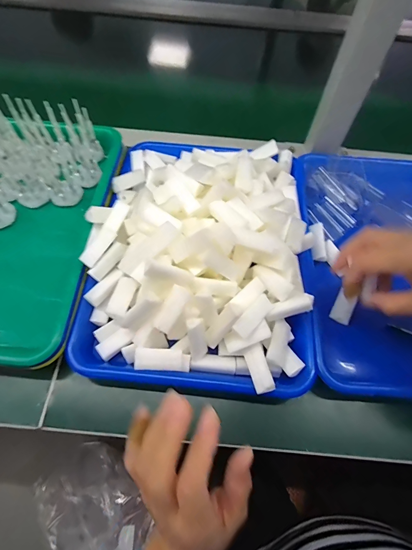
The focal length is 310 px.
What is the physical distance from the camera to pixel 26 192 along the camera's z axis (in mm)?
378

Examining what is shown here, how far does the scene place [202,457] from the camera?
0.201 metres

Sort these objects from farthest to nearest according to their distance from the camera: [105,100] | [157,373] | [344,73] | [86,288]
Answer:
[105,100] > [344,73] > [86,288] > [157,373]

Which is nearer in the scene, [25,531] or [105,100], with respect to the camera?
[105,100]

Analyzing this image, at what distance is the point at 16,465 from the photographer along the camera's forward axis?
78.0cm

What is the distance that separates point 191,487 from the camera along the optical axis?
0.647ft

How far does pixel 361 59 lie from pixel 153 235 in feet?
1.041

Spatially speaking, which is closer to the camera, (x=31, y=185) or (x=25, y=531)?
(x=31, y=185)

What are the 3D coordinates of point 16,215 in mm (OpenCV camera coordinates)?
(-239, -75, 384)

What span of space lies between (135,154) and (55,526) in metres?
0.878

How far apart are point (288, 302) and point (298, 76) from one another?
3.929 ft

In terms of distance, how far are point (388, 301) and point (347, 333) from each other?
77 mm

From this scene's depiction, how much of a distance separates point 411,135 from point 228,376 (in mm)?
1347

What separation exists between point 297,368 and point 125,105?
1157mm

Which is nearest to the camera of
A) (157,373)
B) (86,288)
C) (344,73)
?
(157,373)

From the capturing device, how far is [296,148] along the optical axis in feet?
1.583

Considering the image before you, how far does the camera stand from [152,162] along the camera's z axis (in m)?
0.425

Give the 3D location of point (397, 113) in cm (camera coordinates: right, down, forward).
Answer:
(71.2, -60.1, 113.5)

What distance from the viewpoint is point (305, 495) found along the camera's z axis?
0.471 meters

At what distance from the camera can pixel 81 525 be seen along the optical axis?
0.724 metres

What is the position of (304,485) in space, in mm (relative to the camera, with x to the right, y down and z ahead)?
(153, 329, 477)

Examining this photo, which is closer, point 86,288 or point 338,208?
point 86,288

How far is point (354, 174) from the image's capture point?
0.436 metres
